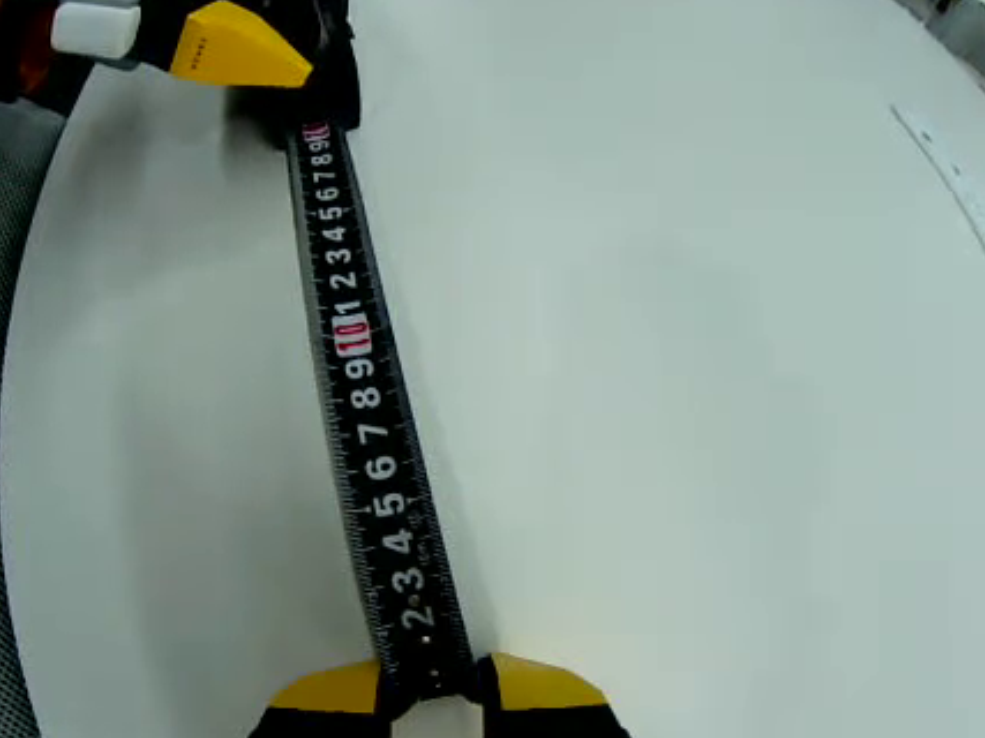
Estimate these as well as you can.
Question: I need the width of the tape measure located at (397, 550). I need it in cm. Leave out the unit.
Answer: 2.2

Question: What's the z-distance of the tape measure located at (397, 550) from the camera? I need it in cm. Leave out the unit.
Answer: 11.7

